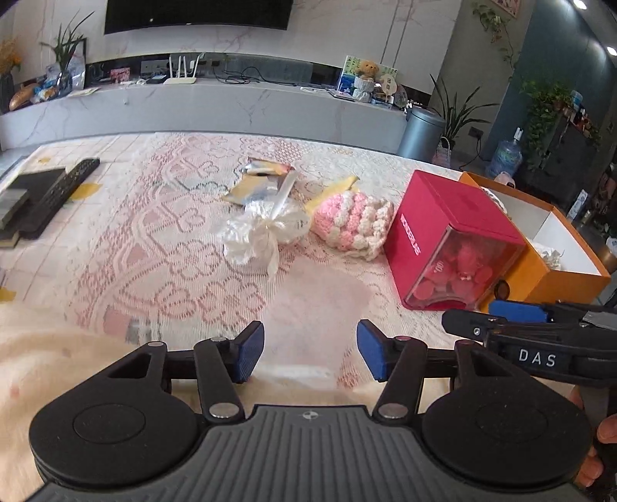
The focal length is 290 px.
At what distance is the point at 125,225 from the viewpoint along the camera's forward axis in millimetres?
307

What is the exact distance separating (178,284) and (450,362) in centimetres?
25.6

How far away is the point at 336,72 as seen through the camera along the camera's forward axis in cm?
164.6

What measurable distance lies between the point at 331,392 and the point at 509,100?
109.57 inches

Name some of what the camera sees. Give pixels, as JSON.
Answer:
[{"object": "orange box", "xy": [558, 271]}, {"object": "cream fleece", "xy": [46, 370]}, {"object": "lace tablecloth", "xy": [154, 238]}]

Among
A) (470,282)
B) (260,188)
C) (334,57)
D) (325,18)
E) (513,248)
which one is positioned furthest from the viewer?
(334,57)

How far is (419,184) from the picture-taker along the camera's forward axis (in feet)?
0.975

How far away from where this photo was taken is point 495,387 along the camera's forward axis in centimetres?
6.0

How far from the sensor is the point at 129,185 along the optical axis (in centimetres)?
36.9

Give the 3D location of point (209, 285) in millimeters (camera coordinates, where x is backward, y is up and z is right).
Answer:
(-275, -28, -100)

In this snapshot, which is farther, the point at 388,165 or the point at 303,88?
the point at 303,88

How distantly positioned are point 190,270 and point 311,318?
0.135m

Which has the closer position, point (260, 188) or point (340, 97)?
point (260, 188)

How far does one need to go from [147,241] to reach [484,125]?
106.13 inches

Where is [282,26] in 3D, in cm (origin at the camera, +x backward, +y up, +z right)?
(-128.1, 135.3, -16.0)

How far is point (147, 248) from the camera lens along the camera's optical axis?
289mm

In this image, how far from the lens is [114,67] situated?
127.4 centimetres

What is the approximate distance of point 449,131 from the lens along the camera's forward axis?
1.819 meters
